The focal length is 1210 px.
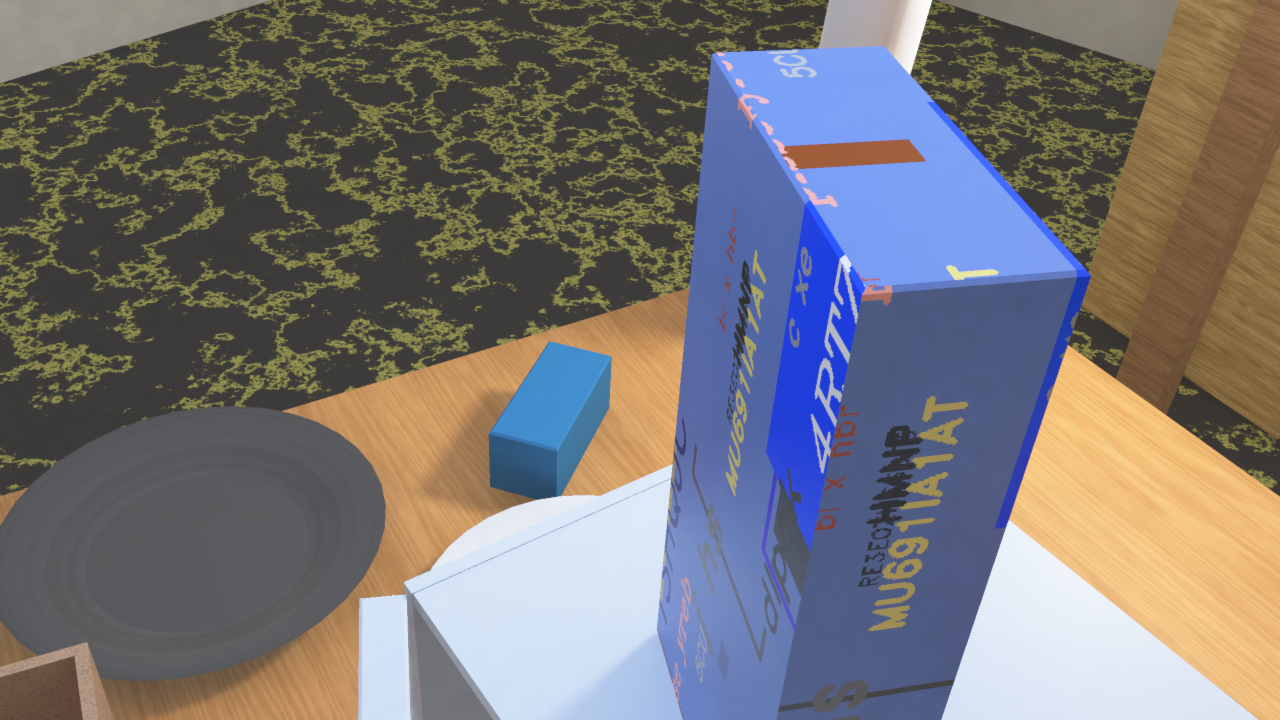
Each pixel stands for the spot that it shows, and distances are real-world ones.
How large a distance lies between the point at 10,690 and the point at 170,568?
0.15 m

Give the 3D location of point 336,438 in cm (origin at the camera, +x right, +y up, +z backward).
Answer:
(-19.2, -5.0, -76.7)

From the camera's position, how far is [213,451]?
0.77m

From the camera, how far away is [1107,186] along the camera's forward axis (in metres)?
2.69

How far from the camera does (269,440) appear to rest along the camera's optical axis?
0.77m

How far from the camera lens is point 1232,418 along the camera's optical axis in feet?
6.76

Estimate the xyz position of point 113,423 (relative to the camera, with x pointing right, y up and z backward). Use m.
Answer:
(-0.823, -0.099, -1.896)

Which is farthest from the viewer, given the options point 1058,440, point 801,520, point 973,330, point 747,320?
point 1058,440

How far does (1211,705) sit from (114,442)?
2.099 feet

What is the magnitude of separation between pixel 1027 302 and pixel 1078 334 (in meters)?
2.17

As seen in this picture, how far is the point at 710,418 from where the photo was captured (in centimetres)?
27.7

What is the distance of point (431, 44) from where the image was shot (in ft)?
10.15

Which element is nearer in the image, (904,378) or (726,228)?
(904,378)

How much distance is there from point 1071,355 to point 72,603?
0.70 meters

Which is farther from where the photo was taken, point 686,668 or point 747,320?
point 686,668

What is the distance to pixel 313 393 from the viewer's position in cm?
198.0

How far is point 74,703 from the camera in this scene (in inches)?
22.75
